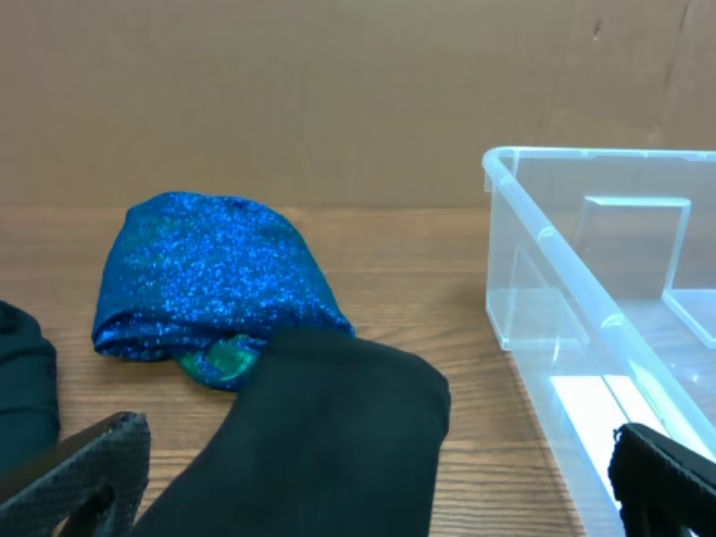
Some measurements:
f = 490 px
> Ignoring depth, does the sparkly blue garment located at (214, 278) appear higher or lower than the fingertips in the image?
Higher.
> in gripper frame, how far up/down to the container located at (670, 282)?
Down: 13.2 cm.
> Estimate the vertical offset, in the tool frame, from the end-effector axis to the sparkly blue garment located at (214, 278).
Down: 8.9 cm.
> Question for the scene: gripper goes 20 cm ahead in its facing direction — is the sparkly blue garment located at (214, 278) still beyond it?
Yes.
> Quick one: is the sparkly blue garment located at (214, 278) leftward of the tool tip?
Yes.
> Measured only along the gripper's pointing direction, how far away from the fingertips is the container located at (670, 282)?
32.0 cm.
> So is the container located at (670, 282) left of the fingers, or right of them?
Right.
